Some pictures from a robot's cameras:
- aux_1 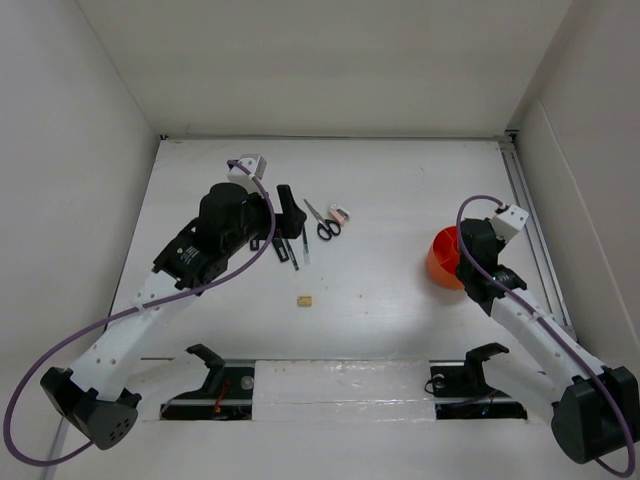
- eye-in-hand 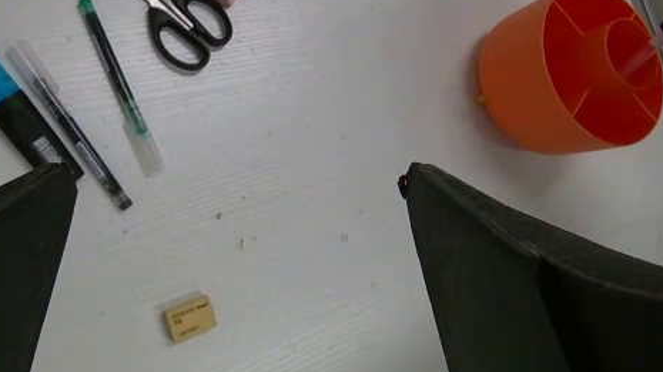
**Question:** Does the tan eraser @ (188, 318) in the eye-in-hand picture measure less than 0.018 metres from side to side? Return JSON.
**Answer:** {"answer": false}

